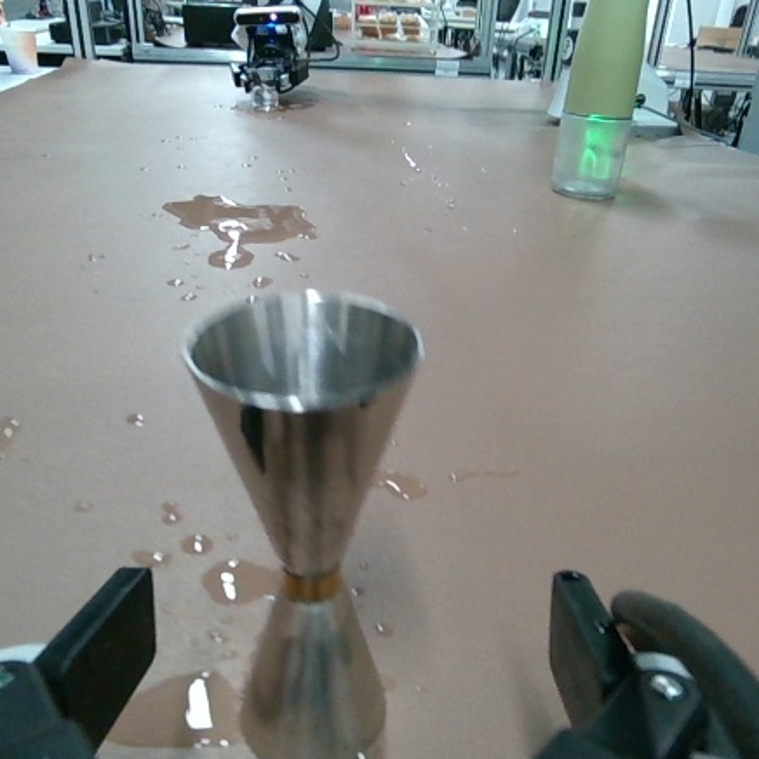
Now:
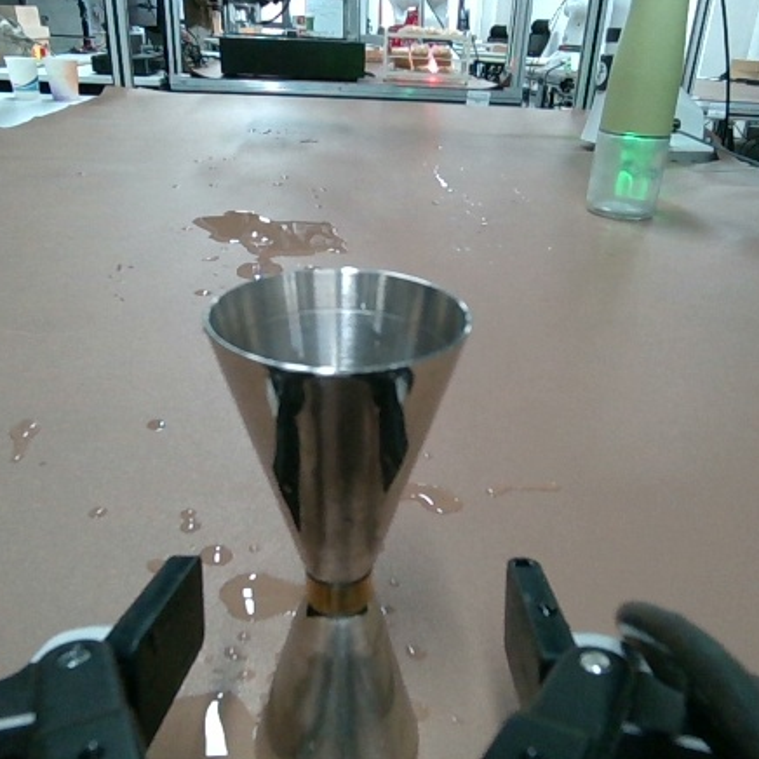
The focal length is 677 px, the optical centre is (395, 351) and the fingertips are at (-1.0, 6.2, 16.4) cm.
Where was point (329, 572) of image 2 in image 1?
[301, 567]
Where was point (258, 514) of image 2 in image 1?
[236, 504]
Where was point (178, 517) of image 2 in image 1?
[160, 510]
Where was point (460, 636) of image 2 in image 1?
[424, 613]
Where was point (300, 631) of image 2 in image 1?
[277, 616]
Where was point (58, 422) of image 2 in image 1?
[39, 418]
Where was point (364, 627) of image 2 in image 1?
[335, 612]
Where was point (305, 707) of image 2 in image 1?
[283, 684]
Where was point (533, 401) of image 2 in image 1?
[495, 387]
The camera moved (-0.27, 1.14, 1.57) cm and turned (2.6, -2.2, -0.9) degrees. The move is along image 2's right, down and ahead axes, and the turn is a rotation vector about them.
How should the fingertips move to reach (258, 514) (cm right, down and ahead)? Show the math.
Same point in image 1: (236, 504)
Lens distortion: small
Corrected for the turn = (236, 504) rotated by (-2.6, 2.2, 0.9) degrees = (259, 533)
Parallax in y = 533 - 514 = 19 px
Pixels from centre = 533 - 351 = 182 px
Depth = (focal length * move down - pixels from centre * move ahead) / parallax = (677 * 1.14 - 182 * 1.57) / 19 = (771.78 - 285.74) / 19 = 486.04 / 19 = 25.6 cm
Right of the camera = (x - centre x) * depth / focal length = (258 - 395) * 25.6 / 677 = -5.2 cm
Down from the camera = (y - centre y) * depth / focal length = (514 - 351) * 25.6 / 677 = 6.2 cm
From the fingertips = (right, down, depth) - fingertips = (-5.2, 6.2, 25.6) - (-1.0, 6.2, 16.4) = (-4.2, 0.0, 9.2) cm
Would the fingertips close on that exact spot? no
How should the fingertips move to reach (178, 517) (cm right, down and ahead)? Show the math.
Same point in image 1: (160, 510)
Lens distortion: small
Corrected for the turn = (160, 510) rotated by (-2.6, 2.2, 0.9) degrees = (184, 537)
Parallax in y = 537 - 517 = 20 px
Pixels from centre = 537 - 351 = 186 px
Depth = (focal length * move down - pixels from centre * move ahead) / parallax = (677 * 1.14 - 186 * 1.57) / 20 = (771.78 - 292.02) / 20 = 479.76 / 20 = 24.0 cm
Right of the camera = (x - centre x) * depth / focal length = (178 - 395) * 24.0 / 677 = -7.7 cm
Down from the camera = (y - centre y) * depth / focal length = (517 - 351) * 24.0 / 677 = 5.9 cm
From the fingertips = (right, down, depth) - fingertips = (-7.7, 5.9, 24.0) - (-1.0, 6.2, 16.4) = (-6.7, -0.3, 7.6) cm
Would the fingertips close on that exact spot? no
